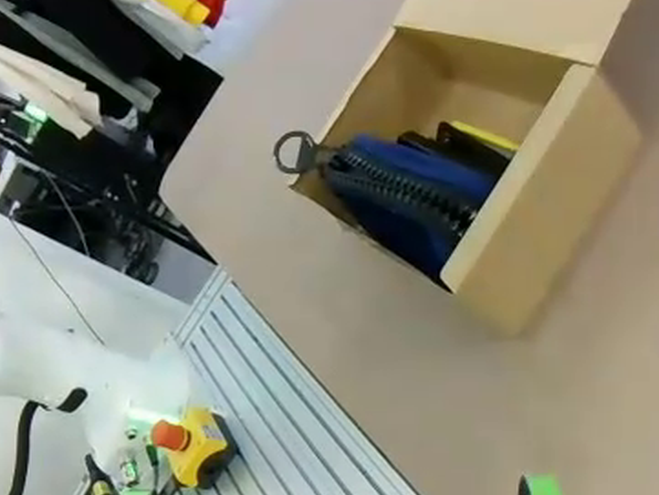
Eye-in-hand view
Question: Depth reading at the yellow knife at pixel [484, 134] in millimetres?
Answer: 562mm

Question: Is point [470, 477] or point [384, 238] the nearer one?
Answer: point [470, 477]

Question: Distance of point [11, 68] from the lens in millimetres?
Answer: 1782mm

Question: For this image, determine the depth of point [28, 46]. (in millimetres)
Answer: 1854mm

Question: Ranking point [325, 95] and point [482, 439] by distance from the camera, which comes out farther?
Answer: point [325, 95]

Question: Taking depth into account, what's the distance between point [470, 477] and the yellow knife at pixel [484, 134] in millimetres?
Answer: 290mm

